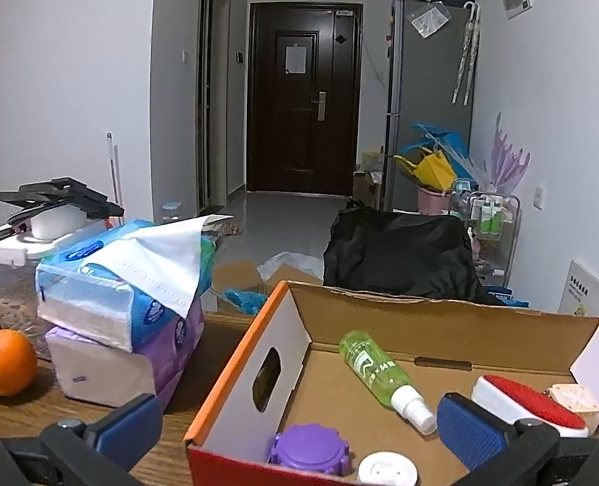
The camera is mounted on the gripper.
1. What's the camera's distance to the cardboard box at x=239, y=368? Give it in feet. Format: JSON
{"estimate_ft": 0.9}
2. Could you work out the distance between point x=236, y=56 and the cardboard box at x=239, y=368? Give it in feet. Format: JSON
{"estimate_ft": 13.9}
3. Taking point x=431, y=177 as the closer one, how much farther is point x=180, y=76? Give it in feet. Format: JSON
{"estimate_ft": 1.3}
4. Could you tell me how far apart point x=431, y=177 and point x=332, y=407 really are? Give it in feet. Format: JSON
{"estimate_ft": 7.3}
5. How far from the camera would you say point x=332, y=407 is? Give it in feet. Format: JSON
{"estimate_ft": 1.1}
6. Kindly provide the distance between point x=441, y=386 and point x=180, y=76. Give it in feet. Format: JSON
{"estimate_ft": 9.6}
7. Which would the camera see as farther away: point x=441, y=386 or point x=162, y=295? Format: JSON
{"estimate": "point x=441, y=386"}
